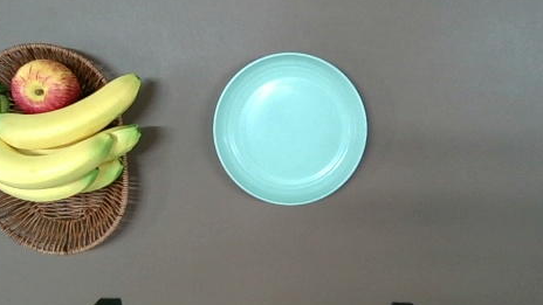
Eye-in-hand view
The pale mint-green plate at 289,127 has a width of 20 centimeters.
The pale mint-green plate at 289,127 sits 61 centimeters from the camera.
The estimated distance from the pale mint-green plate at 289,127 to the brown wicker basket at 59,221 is 35 centimeters.
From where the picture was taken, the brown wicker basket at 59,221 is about 63 centimeters away.
